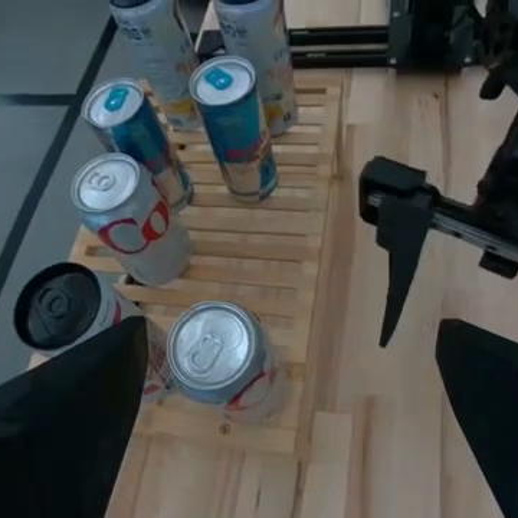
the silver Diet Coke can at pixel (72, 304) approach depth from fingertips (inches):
5.7
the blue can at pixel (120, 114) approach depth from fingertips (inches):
11.1
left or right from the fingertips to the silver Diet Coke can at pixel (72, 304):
left
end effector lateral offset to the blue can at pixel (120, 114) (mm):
121 to the left
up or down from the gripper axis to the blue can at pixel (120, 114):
up
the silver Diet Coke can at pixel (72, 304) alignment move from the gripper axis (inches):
4.7 to the left; 2.2 down
